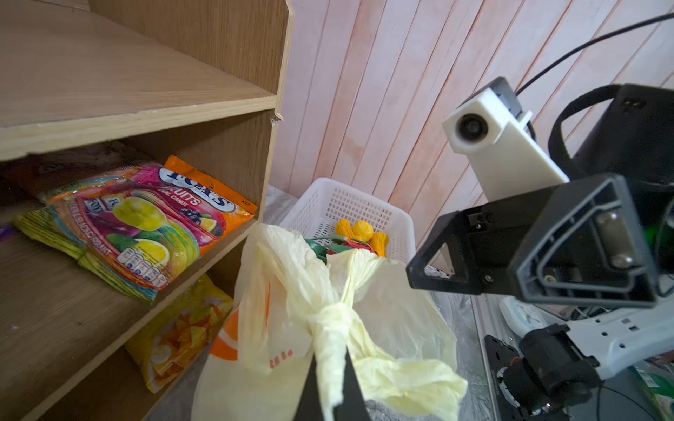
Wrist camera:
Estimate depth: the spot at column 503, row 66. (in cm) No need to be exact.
Around 50 cm.
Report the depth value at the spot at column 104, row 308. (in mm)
Around 187 mm.
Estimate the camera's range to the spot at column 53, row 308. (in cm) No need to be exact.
Around 18 cm.
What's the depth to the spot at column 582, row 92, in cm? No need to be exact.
Around 47 cm.
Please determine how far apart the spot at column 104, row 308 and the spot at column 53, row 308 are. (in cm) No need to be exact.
Around 3 cm.
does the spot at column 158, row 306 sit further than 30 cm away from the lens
Nope.
